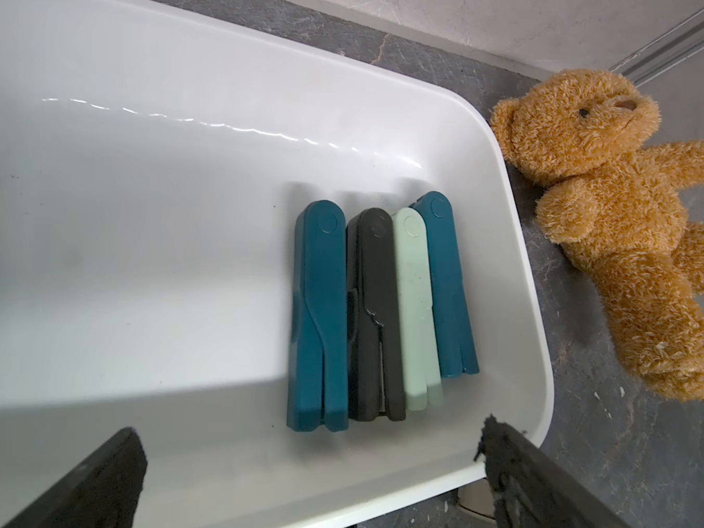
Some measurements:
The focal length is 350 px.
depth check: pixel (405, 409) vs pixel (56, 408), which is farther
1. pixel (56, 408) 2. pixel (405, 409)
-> 2. pixel (405, 409)
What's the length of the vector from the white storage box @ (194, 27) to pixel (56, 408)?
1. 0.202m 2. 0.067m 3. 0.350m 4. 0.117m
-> 1. 0.202m
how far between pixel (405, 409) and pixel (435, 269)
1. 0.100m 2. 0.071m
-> 1. 0.100m
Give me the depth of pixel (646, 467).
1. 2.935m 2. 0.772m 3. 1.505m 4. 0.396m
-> 4. 0.396m
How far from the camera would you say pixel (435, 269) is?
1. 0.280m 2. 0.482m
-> 1. 0.280m
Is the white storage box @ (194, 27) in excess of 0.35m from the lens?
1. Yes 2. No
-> 2. No
